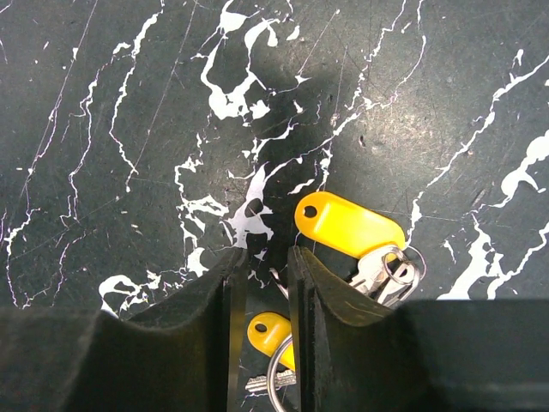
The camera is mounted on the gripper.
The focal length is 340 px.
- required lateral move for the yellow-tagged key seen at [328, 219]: Right
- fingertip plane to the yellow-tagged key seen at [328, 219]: 0.5 cm
